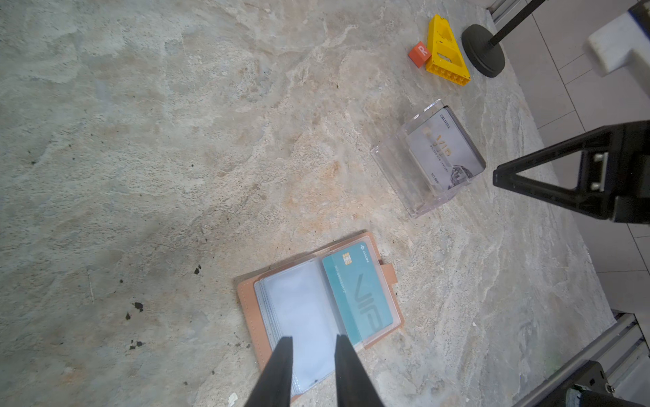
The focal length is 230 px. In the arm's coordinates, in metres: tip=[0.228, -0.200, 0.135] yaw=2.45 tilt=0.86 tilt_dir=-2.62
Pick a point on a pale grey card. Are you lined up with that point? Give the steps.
Pale grey card: pixel (442, 151)
Where the gripper would land, going straight down: (266, 319)
Gap right in the image ≈ 0.201 m
Gap up in the image ≈ 0.176 m
Image right, in the arm's axes = (cos(yaw), sin(yaw)) = (cos(2.45), sin(2.45)) = (-0.770, 0.638)
Image up, in the arm's axes = (-sin(yaw), cos(yaw)) = (-0.638, -0.770)
Move = gap right × image right + gap up × image up = 0.201 × (-0.770, 0.638) + 0.176 × (-0.638, -0.770) = (-0.267, -0.007) m
Goal = tip + move = (0.228, -0.200) + (-0.267, -0.007) = (-0.039, -0.207) m
Length of the move = √((-0.267)² + (-0.007)²) = 0.267 m
Lined up (within 0.02 m)? 0.267 ≥ 0.02, so no
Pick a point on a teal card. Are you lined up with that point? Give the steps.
Teal card: pixel (359, 292)
Where the gripper would land, going straight down: (266, 319)
Gap right in the image ≈ 0.093 m
Gap up in the image ≈ 0.020 m
Image right, in the arm's axes = (cos(yaw), sin(yaw)) = (cos(2.45), sin(2.45)) = (-0.770, 0.638)
Image up, in the arm's axes = (-sin(yaw), cos(yaw)) = (-0.638, -0.770)
Move = gap right × image right + gap up × image up = 0.093 × (-0.770, 0.638) + 0.020 × (-0.638, -0.770) = (-0.084, 0.044) m
Goal = tip + move = (0.228, -0.200) + (-0.084, 0.044) = (0.144, -0.156) m
Length of the move = √((-0.084)² + 0.044²) = 0.095 m
Lined up (within 0.02 m)? 0.095 ≥ 0.02, so no
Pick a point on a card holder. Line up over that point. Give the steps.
Card holder: pixel (299, 317)
Where the gripper would land, going straight down: (266, 319)
Gap right in the image ≈ 0.028 m
Gap up in the image ≈ 0.000 m
Image right, in the arm's axes = (cos(yaw), sin(yaw)) = (cos(2.45), sin(2.45)) = (-0.770, 0.638)
Image up, in the arm's axes = (-sin(yaw), cos(yaw)) = (-0.638, -0.770)
Move = gap right × image right + gap up × image up = 0.028 × (-0.770, 0.638) + 0.000 × (-0.638, -0.770) = (-0.022, 0.018) m
Goal = tip + move = (0.228, -0.200) + (-0.022, 0.018) = (0.206, -0.182) m
Length of the move = √((-0.022)² + 0.018²) = 0.028 m
Lined up already (within 0.02 m)? 0.028 ≥ 0.02, so no
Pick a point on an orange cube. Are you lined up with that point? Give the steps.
Orange cube: pixel (419, 53)
Where the gripper would land, going straight down: (266, 319)
Gap right in the image ≈ 0.228 m
Gap up in the image ≈ 0.373 m
Image right, in the arm's axes = (cos(yaw), sin(yaw)) = (cos(2.45), sin(2.45)) = (-0.770, 0.638)
Image up, in the arm's axes = (-sin(yaw), cos(yaw)) = (-0.638, -0.770)
Move = gap right × image right + gap up × image up = 0.228 × (-0.770, 0.638) + 0.373 × (-0.638, -0.770) = (-0.414, -0.142) m
Goal = tip + move = (0.228, -0.200) + (-0.414, -0.142) = (-0.186, -0.342) m
Length of the move = √((-0.414)² + (-0.142)²) = 0.438 m
Lined up (within 0.02 m)? 0.438 ≥ 0.02, so no
